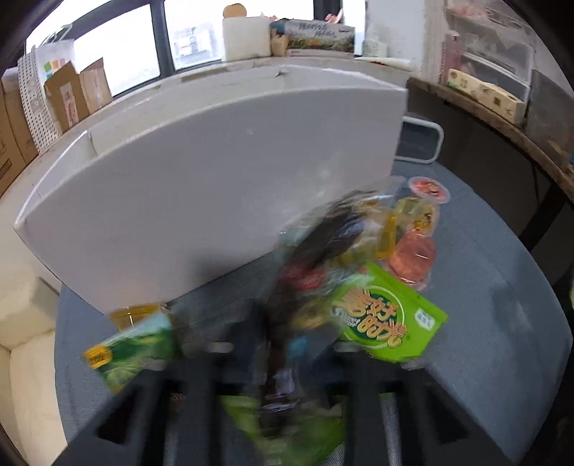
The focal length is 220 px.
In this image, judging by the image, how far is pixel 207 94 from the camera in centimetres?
22.0

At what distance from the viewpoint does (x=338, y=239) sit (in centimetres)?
11.2

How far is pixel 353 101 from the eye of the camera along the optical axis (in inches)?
4.36

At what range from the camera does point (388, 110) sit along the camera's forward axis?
12.9cm

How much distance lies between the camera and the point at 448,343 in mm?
116

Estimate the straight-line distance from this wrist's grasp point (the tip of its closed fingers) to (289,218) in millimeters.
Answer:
63

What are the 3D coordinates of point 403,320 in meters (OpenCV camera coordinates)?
(0.075, 0.045, 0.118)

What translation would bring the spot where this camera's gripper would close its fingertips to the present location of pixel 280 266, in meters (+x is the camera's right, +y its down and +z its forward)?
(-0.002, -0.021, 0.034)

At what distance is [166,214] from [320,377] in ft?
0.343

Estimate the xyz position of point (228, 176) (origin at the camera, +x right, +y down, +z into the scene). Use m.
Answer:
(-0.028, -0.037, 0.108)

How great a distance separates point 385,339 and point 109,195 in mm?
165

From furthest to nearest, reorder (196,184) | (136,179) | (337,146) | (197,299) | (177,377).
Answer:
(197,299)
(337,146)
(196,184)
(136,179)
(177,377)

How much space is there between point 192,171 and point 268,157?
4.2cm

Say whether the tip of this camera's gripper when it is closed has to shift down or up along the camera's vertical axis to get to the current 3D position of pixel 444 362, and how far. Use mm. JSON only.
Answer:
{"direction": "down", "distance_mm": 46}

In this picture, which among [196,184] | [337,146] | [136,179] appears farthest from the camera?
[337,146]

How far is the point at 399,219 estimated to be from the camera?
0.160 metres

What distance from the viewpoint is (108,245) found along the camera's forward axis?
0.093m

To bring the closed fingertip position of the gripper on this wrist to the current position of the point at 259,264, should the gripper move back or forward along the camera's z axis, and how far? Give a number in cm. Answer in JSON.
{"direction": "forward", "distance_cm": 3.9}

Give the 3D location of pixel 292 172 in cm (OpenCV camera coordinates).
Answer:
(0.6, -4.6, 12.9)

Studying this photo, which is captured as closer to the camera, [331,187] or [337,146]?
[337,146]

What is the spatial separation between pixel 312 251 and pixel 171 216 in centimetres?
7.7

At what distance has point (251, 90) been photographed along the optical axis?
0.242 meters

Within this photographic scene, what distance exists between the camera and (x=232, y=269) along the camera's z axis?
165mm

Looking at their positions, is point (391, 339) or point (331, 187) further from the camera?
point (331, 187)

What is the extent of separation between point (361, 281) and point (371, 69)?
55.9cm

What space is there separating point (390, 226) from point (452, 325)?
93 mm
